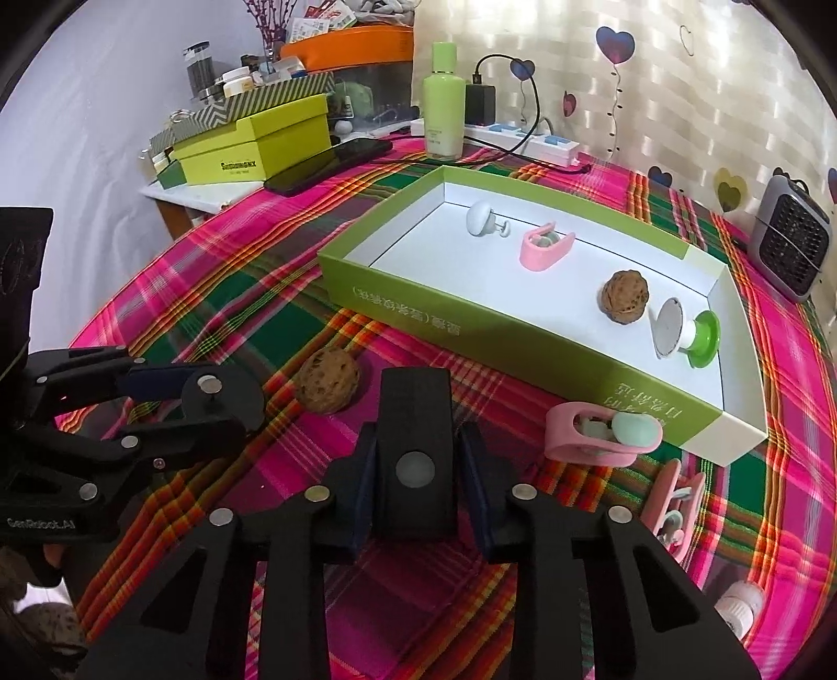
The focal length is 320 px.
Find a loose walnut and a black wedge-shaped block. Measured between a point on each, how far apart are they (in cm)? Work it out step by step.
Loose walnut: pixel (328, 381), depth ≈ 12.5 cm
Black wedge-shaped block: pixel (416, 445), depth ≈ 10.6 cm
Difference in the image plane ≈ 4.0 cm
Depth difference = 12.5 - 10.6 = 1.9 cm
Total distance = √(difference in the image plane² + depth difference²) = √(4.0² + 1.9²) = 4.4 cm
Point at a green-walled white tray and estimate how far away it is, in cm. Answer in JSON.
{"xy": [471, 325], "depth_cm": 13.3}
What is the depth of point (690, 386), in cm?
13.0
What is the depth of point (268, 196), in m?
0.311
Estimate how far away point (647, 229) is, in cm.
17.4
